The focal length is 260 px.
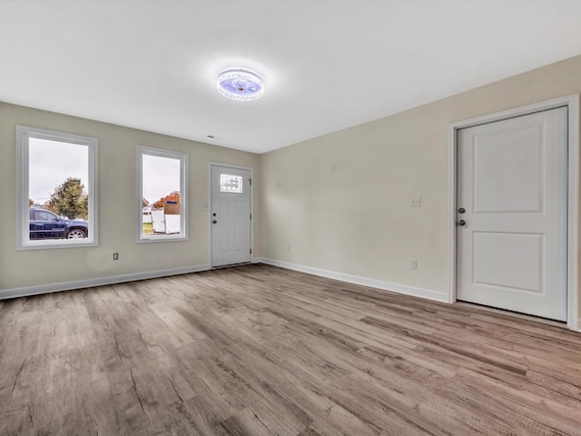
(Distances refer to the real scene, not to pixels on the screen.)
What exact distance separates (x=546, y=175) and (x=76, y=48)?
4.39m

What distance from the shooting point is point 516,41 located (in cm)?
212

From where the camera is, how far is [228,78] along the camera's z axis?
8.32 ft

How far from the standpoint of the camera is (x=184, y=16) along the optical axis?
6.19ft

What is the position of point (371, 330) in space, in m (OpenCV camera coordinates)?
(0.73, 1.02, 2.36)

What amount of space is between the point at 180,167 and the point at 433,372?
186 inches

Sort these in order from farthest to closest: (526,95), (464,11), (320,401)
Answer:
1. (526,95)
2. (464,11)
3. (320,401)

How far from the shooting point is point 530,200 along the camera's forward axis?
2577mm

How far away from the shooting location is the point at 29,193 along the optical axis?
347cm

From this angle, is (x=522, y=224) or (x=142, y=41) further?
(x=522, y=224)

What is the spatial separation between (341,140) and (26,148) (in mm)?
4392

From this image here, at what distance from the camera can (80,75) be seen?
2.63 m

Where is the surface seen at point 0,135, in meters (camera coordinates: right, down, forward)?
(-3.61, -1.03, 3.28)

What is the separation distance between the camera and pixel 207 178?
5127mm

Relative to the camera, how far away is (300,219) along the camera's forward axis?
4995 millimetres

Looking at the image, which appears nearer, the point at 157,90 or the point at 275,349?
the point at 275,349

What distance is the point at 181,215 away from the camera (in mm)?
4853

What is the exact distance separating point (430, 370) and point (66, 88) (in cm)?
436

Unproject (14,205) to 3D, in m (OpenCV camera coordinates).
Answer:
(-3.52, -0.16, 3.36)

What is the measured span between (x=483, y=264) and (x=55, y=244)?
5431 mm

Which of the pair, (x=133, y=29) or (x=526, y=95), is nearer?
(x=133, y=29)

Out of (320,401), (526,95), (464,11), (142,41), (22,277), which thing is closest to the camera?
(320,401)

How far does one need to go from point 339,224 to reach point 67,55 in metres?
3.74
